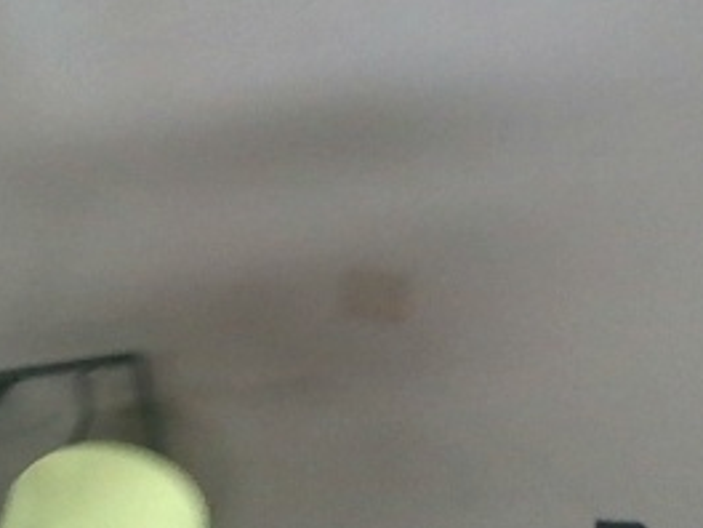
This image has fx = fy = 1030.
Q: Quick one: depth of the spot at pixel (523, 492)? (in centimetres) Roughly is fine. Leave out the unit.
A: 48
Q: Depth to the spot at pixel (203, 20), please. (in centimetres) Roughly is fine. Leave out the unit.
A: 42
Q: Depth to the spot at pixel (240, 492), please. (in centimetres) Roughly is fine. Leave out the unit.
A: 48
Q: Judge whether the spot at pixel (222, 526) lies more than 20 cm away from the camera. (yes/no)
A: Yes.
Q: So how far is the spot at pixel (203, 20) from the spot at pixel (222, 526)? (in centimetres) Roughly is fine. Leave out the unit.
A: 23
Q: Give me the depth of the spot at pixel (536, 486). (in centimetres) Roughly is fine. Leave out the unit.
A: 48
